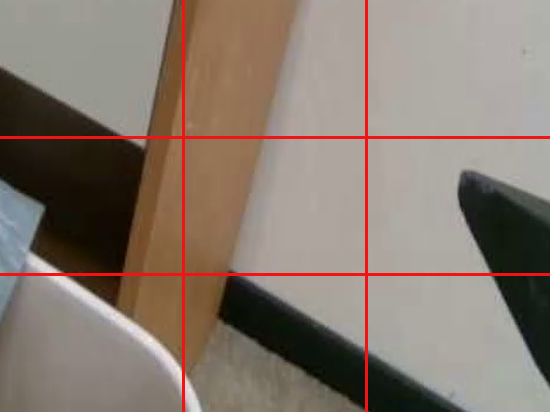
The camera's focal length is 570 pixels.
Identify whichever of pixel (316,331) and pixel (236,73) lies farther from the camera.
Pixel (316,331)
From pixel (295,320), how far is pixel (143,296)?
About 38.7 cm
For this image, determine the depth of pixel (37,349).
About 26.2 cm
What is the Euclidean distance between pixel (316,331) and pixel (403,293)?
About 11.1 cm
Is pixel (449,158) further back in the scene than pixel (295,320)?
No
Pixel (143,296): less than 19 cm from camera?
No
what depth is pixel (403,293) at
About 69.8 cm
